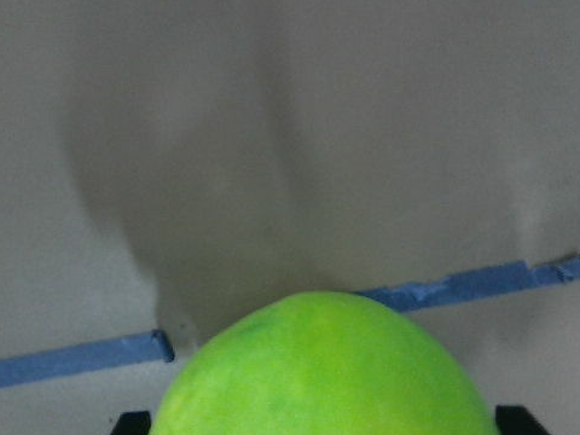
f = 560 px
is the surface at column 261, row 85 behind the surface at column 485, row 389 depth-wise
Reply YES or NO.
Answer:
NO.
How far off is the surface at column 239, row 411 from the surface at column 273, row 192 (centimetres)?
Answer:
Approximately 5.1 cm.
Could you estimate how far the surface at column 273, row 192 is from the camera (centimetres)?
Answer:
Approximately 13.6 cm.
